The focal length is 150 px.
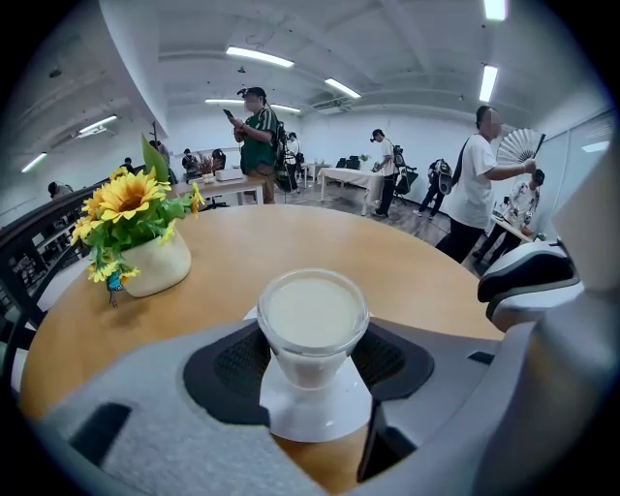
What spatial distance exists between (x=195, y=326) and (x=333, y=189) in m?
4.944

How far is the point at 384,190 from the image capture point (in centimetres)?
258.2

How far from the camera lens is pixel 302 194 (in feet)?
12.842

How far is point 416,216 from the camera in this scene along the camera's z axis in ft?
9.730

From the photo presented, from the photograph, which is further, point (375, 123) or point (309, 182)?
point (309, 182)

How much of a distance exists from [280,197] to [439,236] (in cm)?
359.4

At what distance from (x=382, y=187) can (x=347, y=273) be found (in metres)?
2.922

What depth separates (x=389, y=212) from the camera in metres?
3.013

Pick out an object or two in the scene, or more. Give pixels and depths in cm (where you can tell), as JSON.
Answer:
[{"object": "cup", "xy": [312, 316], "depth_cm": 6.9}, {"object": "dish", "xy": [316, 411]}]

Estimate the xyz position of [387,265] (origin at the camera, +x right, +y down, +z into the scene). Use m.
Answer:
(0.142, 0.037, 0.245)

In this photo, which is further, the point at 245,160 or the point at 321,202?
the point at 321,202

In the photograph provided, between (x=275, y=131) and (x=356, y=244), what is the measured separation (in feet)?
4.934

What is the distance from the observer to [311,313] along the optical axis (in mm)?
71

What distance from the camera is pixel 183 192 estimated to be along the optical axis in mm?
839

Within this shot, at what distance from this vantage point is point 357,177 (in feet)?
8.054

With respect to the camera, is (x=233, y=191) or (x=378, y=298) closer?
(x=378, y=298)

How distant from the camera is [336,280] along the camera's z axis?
8.5 centimetres

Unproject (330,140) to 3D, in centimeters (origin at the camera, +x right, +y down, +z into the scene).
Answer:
(80.3, -401.4, 488.6)
